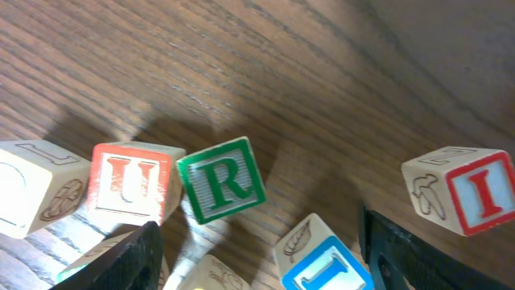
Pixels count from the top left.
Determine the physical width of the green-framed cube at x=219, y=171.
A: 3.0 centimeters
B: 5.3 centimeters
A
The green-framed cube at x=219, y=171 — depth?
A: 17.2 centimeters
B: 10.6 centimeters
B
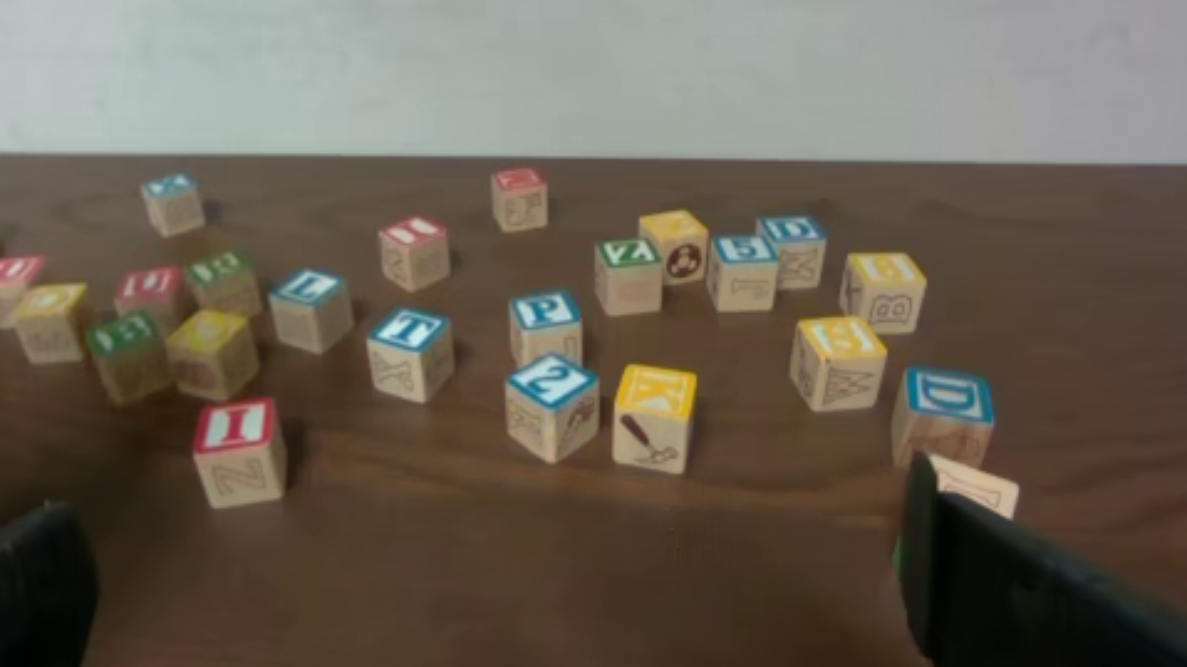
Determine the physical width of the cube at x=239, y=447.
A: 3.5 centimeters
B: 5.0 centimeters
A
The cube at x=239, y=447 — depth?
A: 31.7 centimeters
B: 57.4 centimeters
A
